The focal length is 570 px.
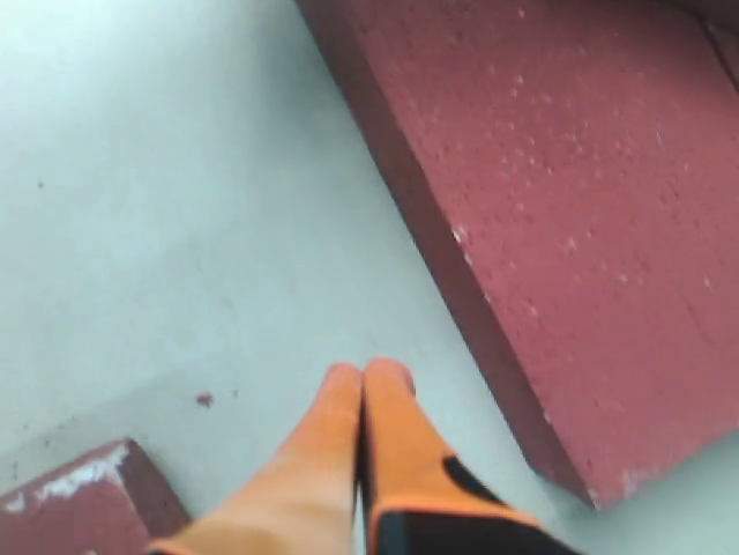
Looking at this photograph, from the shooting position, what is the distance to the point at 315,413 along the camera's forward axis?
0.09 m

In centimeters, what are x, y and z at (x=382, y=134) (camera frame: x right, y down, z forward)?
(0.5, -4.2, 20.3)

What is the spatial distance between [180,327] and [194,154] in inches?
2.59

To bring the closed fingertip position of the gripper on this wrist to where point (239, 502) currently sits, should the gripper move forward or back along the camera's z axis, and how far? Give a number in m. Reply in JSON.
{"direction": "back", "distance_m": 0.051}

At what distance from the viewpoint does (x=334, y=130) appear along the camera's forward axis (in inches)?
8.92

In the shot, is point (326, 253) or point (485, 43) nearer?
point (485, 43)

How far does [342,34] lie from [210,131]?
0.210ft

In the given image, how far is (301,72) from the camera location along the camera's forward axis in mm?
226

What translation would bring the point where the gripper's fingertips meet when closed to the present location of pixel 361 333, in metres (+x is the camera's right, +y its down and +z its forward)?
(-0.002, 0.000, 0.102)

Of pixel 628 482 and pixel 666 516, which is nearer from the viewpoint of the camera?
pixel 628 482

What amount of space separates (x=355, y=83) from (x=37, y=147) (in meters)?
0.12

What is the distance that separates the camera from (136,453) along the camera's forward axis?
188mm

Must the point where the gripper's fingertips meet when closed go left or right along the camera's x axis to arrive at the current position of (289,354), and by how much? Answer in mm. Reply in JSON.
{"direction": "left", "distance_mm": 30}

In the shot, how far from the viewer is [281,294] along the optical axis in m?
0.22

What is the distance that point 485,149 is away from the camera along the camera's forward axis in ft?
0.62

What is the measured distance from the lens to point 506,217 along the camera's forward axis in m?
0.19

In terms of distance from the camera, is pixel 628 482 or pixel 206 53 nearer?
pixel 628 482

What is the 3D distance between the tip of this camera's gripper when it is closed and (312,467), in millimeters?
43

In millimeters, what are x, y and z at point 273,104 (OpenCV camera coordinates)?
(-37, -58, 224)

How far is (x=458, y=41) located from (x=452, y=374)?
0.406 ft

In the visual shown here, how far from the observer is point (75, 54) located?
0.703ft

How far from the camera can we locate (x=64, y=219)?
0.687ft

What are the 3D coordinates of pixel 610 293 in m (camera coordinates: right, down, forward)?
(0.080, 0.013, 0.189)

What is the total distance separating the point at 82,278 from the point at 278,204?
0.249 feet

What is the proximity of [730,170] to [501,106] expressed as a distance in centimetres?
8.4
